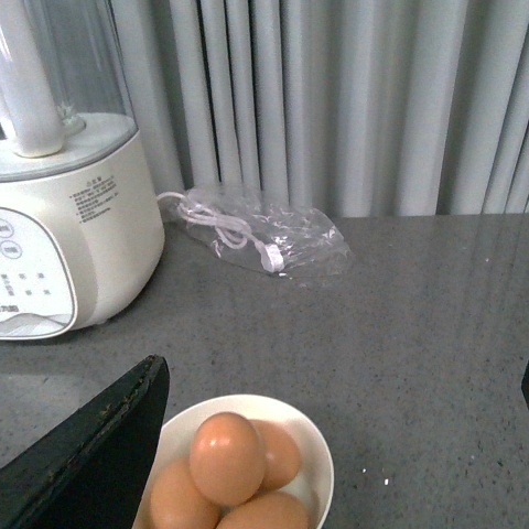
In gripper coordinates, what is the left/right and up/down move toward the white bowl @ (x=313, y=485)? 1 millimetre left, then 175 millimetres down
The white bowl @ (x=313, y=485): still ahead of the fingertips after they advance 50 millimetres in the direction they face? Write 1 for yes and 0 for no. 1
